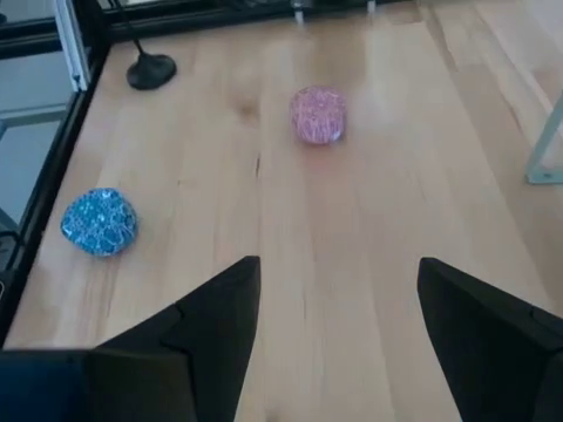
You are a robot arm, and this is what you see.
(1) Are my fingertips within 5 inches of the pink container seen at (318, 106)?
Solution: No
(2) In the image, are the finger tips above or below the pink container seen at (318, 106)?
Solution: Below
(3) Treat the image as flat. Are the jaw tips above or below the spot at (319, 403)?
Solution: Above
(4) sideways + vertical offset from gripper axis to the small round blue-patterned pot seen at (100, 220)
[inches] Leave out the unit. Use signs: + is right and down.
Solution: [-8, 3]
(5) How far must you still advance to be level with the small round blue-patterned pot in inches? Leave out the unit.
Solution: 9
